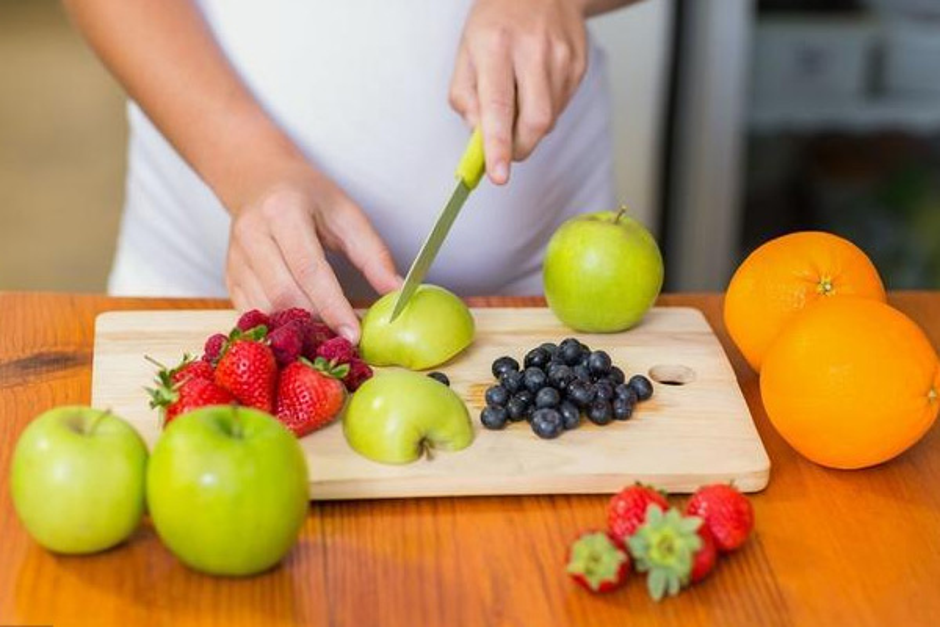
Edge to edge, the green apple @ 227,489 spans 75 millimetres.
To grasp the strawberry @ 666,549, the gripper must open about 31 millimetres.
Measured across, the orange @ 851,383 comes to 83 millimetres.
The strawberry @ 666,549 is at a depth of 1013 millimetres.
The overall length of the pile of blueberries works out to 86 millimetres.
